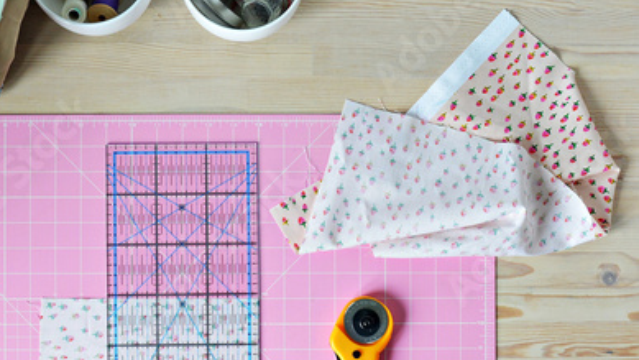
(1) How far is the patterned fabric scrap located at x=462, y=176 from where the picture was taken? Roughly is fine.
Solution: ~86 cm
